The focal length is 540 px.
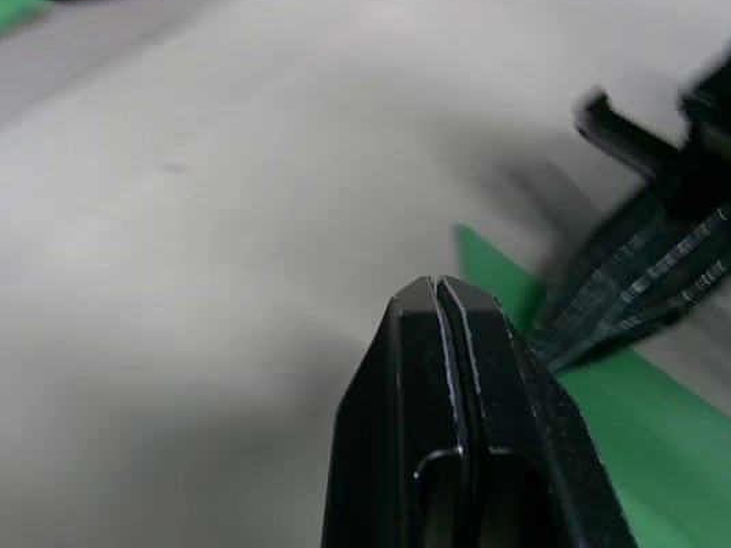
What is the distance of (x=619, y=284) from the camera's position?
0.456 feet

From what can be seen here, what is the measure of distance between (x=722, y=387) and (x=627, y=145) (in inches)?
3.10

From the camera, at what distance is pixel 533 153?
0.211 meters

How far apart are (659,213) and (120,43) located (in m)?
0.232

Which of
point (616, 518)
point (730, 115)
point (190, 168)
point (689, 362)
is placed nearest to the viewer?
point (616, 518)

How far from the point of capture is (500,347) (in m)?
0.070

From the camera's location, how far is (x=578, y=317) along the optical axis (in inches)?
5.54

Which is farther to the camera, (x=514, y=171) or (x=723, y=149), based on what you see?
(x=514, y=171)

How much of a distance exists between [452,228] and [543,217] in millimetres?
34

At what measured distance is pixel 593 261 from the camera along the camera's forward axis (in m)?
0.146

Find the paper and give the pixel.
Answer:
[655,455]

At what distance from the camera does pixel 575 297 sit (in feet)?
0.473

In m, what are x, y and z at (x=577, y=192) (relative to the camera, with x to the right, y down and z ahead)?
(0.080, -0.031, 0.199)

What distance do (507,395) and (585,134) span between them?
142 millimetres

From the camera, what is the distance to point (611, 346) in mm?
140

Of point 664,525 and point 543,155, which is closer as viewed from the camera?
point 664,525

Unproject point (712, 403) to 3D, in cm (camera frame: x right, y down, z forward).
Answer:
(10.1, 3.8, 15.1)

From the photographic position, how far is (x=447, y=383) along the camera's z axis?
0.065 metres
